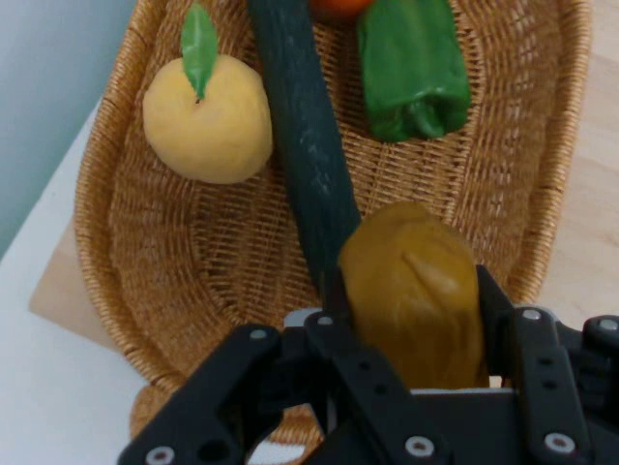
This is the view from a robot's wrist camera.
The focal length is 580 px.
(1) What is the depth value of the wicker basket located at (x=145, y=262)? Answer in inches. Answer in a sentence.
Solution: The camera depth at the wicker basket located at (x=145, y=262) is 14.8 in.
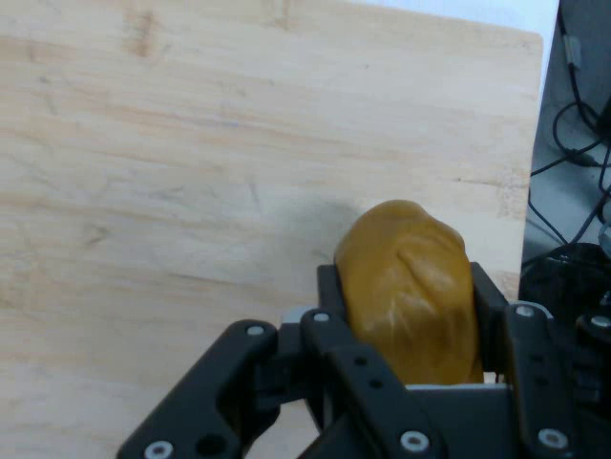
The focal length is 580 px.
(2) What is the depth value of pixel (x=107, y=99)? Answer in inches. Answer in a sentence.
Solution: The camera depth at pixel (x=107, y=99) is 10.6 in.
